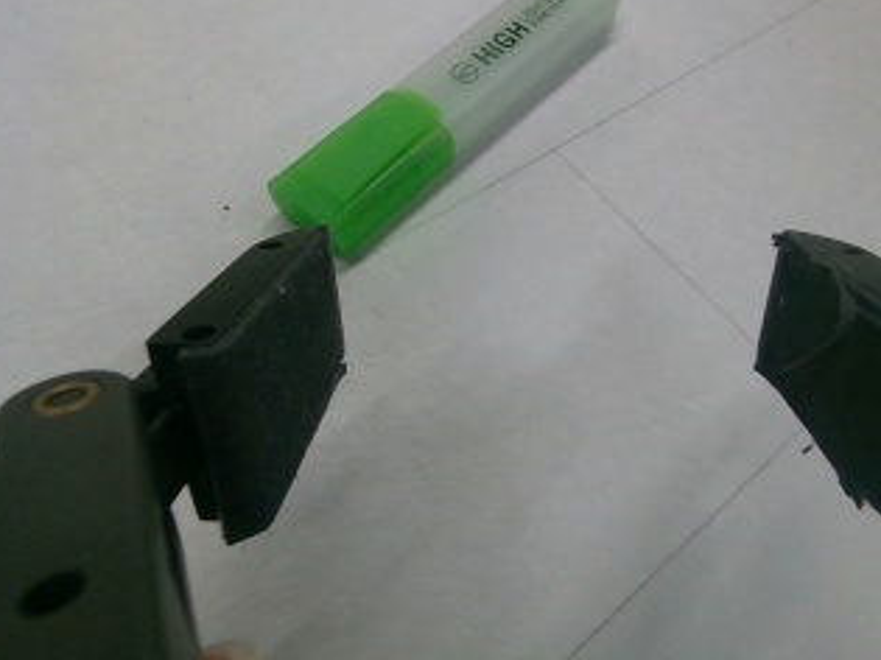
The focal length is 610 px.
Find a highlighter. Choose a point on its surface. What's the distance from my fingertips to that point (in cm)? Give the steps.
Where the fingertips would meet: at (538, 298), depth ≈ 10.8 cm
Highlighter: at (353, 185), depth ≈ 13.7 cm
Forward = object depth - fingertip depth = 13.7 - 10.8 = 2.9 cm
Right of the fingertips ≈ -4.0 cm
Down from the fingertips ≈ -2.7 cm
Straight-line distance = √(forward² + right² + down²) = √(2.9² + (-4.0)² + (-2.7)²) = 5.6 cm
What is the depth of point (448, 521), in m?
0.116
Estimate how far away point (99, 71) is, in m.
0.163
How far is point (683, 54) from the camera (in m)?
0.185
